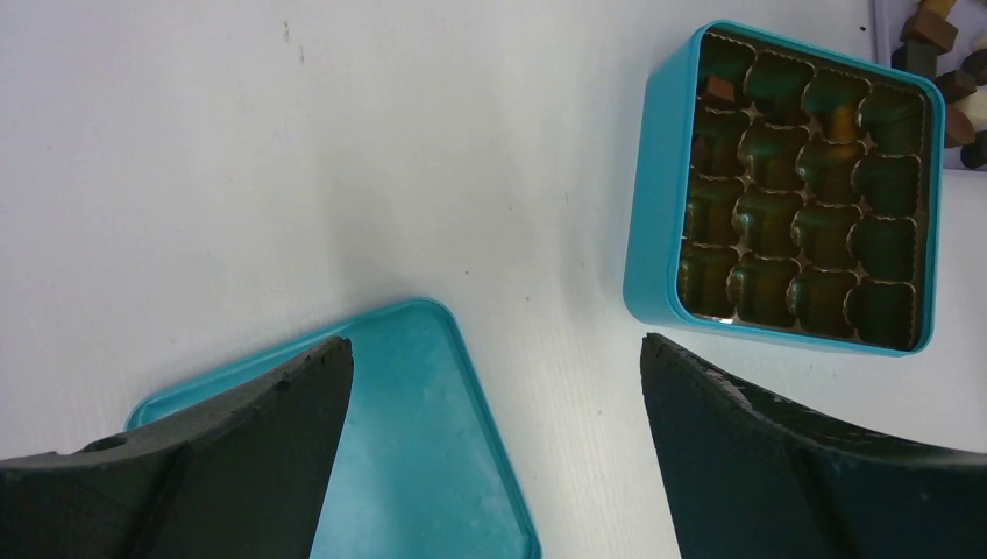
**Question:** Give the horizontal offset in the image from the fingertips to the tray at [423, 495]. (in inches) Return JSON. Count right as positive.
**Answer:** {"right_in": -1.7}

**Question:** From the tips of the fingers, how far forward along the approach axis is the tray at [423, 495] in inches? Return JSON.
**Answer:** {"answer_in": 0.4}

